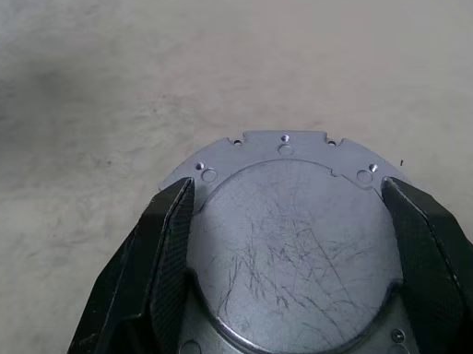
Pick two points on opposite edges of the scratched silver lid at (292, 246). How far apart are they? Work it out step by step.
True span: about 5.3 cm
Endpoints: (188, 254), (394, 240)
Span in pixels = sqrt((394 - 188)^2 + (254 - 240)^2) = 206 px
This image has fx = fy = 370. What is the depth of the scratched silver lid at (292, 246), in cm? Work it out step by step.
Depth = focal length * true span / span in pixels = 370 * 5.3 / 206 = 9.5 cm
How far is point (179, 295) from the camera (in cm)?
8.2
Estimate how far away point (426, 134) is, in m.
0.14
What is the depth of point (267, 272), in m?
0.09
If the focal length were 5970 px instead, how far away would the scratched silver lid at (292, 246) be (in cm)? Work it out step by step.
Depth = focal length * true span / span in pixels = 5970 * 5.3 / 206 = 153.6 cm
